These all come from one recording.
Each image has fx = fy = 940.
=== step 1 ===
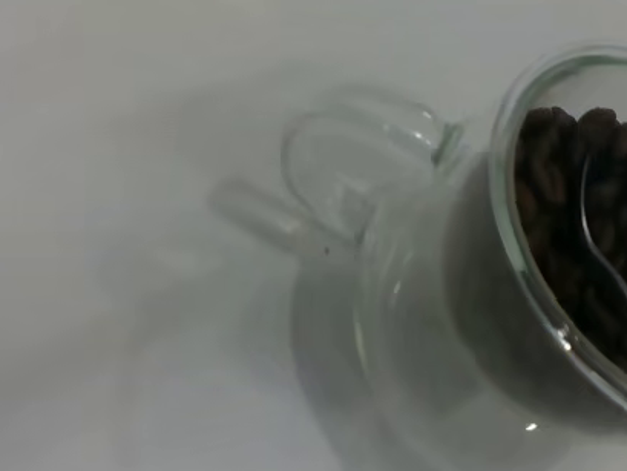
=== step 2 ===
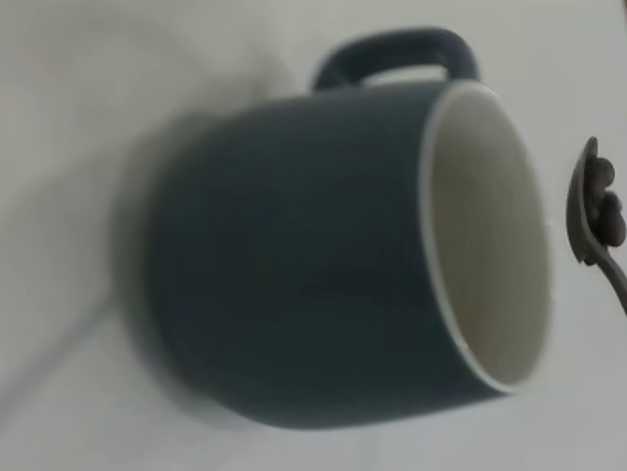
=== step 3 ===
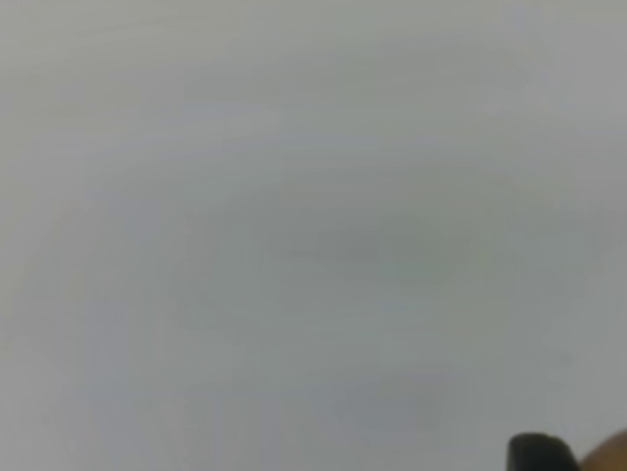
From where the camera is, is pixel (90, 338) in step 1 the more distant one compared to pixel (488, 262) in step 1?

Yes.

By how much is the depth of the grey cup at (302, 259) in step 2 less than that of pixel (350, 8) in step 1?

71 millimetres.

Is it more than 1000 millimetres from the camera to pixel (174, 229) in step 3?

No.

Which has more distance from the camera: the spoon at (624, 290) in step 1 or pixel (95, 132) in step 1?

Pixel (95, 132) in step 1.

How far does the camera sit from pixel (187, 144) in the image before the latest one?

276 millimetres.

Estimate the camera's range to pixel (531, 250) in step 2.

277 millimetres.

